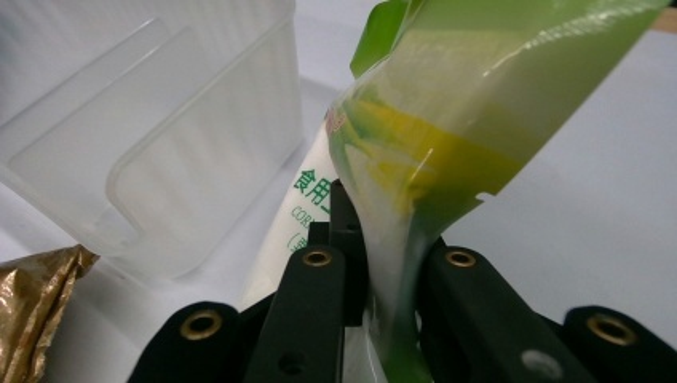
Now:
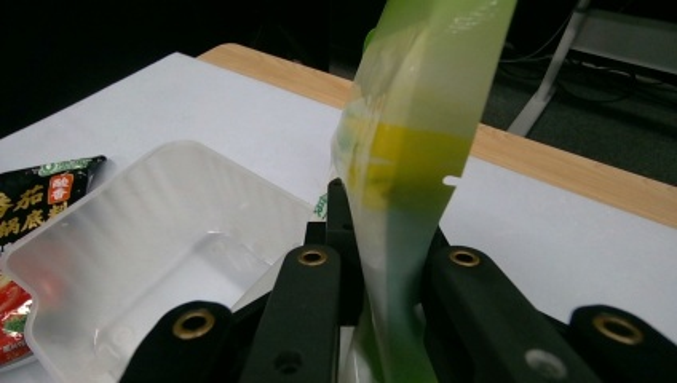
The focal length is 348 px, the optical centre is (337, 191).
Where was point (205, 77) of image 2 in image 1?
out of view
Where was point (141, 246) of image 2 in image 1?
[26, 58]
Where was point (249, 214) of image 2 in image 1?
[126, 15]
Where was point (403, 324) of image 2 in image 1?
moved
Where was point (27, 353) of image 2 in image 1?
out of view
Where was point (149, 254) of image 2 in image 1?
[39, 71]
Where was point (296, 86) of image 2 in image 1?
out of view
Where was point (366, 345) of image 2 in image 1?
moved
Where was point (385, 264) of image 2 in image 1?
moved
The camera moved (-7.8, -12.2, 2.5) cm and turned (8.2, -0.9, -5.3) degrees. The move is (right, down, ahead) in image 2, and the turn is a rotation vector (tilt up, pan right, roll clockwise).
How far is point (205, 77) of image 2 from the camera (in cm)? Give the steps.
In image 1: out of view, so can't triangulate
Estimated depth ~ 47.8 cm
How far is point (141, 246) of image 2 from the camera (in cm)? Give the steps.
In image 1: (26, 58)
Lens distortion: small
With the camera's turn undone = (26, 58) rotated by (-8.2, 0.9, 5.3) degrees = (61, 88)
Shift in y = 88 - 246 = -158 px
Pixels from centre = 88 - 191 = -103 px
Depth = (focal length * move down - pixels from centre * move ahead) / shift = (348 * (-12.2) - (-103) * 2.5) / (-158) = (-4245.6 - (-257.5)) / (-158) = -3988.1 / (-158) = 25.2 cm
